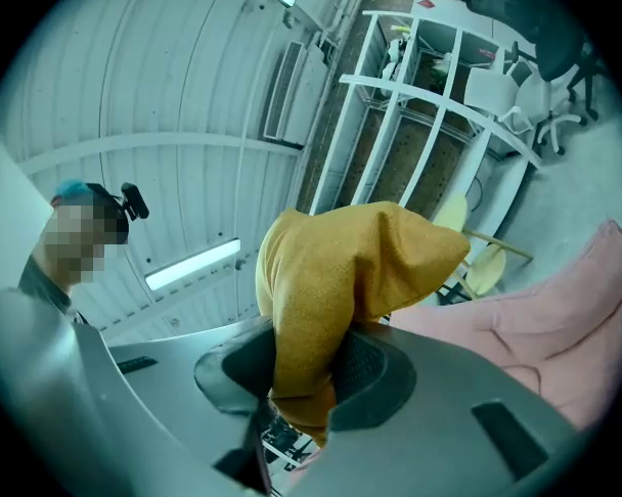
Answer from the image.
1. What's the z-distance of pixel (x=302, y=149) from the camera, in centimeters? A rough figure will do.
Approximately 216 centimeters.
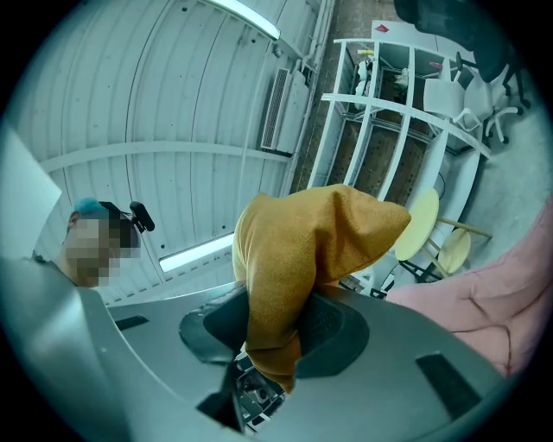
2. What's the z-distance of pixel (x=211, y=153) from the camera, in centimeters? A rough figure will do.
Approximately 148 centimeters.
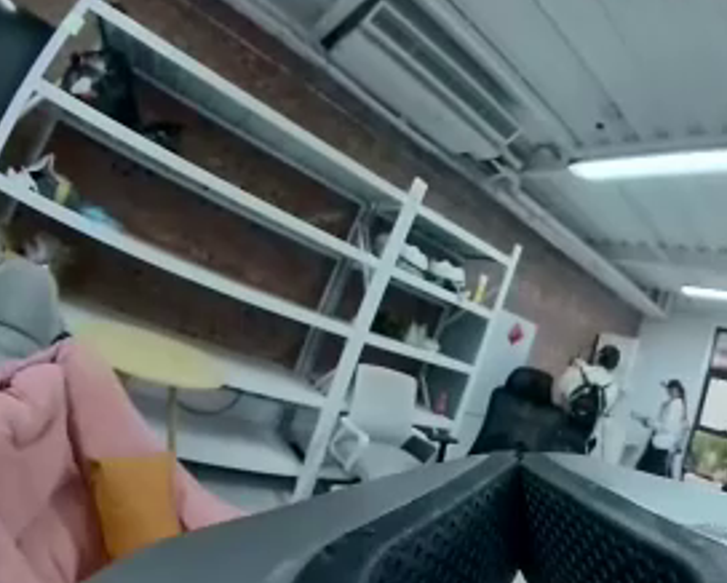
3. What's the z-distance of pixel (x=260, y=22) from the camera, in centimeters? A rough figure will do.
Approximately 240 centimeters.
